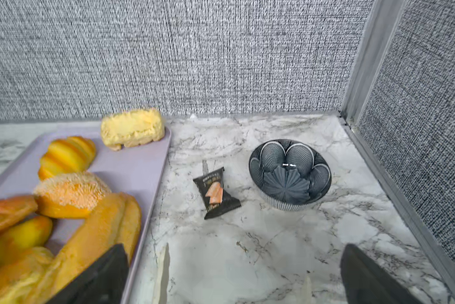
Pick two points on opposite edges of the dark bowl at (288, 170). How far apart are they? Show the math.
True size ≈ 10.3 cm
Edges: (260, 189), (319, 154)
Size in the image = √((319 - 260)² + (189 - 154)²) = 69 px
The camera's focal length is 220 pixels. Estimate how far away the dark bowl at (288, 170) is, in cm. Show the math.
Distance from the camera = focal length · true size / size in the image = 220 · 10.3 / 69 = 32.8 cm
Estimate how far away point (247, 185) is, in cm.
33.4
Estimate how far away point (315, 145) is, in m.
0.41
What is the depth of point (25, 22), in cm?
40.7
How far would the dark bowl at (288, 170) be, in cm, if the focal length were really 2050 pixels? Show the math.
Distance from the camera = focal length · true size / size in the image = 2050 · 10.3 / 69 = 306.0 cm
